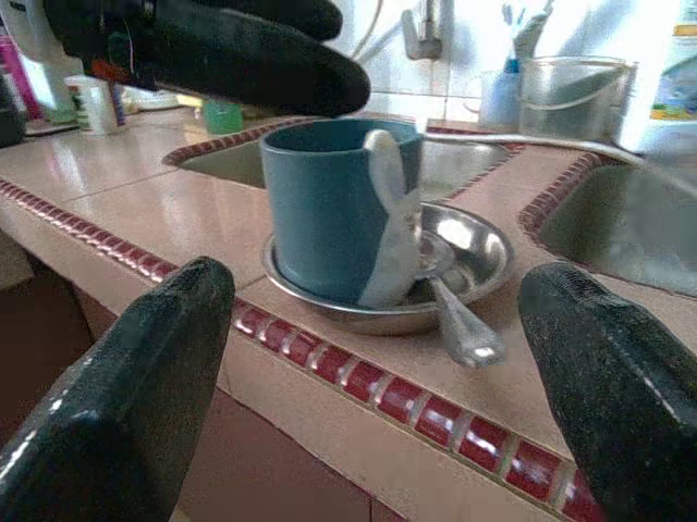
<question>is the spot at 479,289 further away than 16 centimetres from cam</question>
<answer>yep</answer>
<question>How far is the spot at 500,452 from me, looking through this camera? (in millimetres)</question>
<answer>161 millimetres</answer>
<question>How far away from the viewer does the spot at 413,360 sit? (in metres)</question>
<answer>0.203 metres</answer>
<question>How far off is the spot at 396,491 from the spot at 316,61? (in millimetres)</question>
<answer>183 millimetres</answer>
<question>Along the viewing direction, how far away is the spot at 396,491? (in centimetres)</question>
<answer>19.9 centimetres</answer>
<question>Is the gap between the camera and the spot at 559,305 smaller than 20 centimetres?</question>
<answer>yep</answer>
